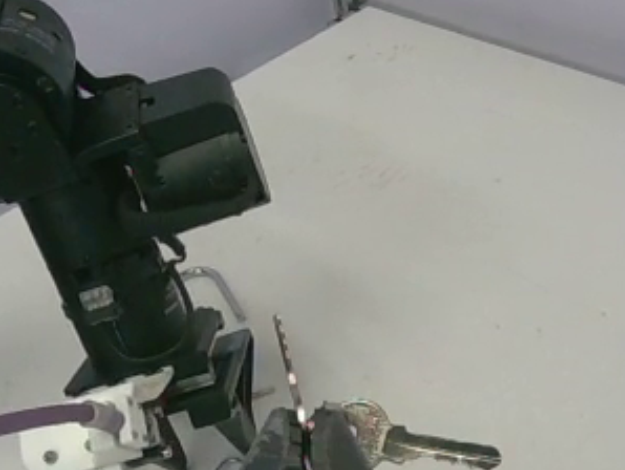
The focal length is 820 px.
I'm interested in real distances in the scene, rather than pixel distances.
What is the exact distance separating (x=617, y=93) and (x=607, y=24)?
0.227 ft

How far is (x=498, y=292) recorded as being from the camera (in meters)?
0.581

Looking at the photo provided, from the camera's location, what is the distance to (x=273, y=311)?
61.2cm

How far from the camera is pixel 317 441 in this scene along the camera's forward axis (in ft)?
0.400

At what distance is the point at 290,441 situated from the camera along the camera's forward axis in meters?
0.122

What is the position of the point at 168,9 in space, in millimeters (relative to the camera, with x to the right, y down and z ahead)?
(-157, -244, 923)

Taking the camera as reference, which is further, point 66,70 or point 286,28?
point 286,28

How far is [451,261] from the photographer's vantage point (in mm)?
616

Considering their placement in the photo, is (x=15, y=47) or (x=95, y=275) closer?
(x=15, y=47)

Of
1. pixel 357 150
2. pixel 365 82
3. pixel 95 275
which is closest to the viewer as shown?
pixel 95 275

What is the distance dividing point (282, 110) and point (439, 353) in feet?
1.238

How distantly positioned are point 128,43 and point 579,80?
1.539 ft

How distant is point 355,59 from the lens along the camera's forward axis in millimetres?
897

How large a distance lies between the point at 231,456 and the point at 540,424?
194mm

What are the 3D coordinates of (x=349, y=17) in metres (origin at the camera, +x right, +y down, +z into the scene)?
(0.043, -0.250, 0.985)

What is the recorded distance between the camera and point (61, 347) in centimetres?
62.5

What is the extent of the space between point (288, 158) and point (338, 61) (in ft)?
0.582

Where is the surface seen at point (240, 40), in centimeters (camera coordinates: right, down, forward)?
(-8.6, -22.7, 99.9)

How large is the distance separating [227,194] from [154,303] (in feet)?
0.232

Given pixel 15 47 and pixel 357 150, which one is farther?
pixel 357 150

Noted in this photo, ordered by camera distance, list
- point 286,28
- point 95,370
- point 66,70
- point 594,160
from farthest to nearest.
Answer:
point 286,28 > point 594,160 > point 95,370 > point 66,70

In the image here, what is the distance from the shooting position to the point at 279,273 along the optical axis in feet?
2.111

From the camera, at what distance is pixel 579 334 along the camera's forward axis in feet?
1.761
